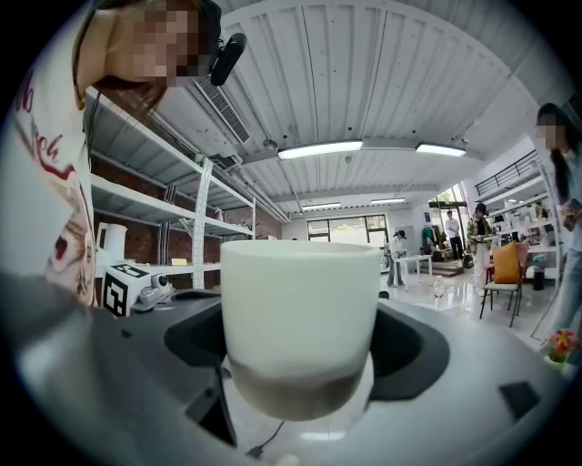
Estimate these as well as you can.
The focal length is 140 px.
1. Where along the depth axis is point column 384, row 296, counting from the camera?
Roughly 200.4 cm.
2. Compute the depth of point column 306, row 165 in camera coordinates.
Around 277.3 cm.
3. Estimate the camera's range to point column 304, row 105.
142.4 cm, roughly.
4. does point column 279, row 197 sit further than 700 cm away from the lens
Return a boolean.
false
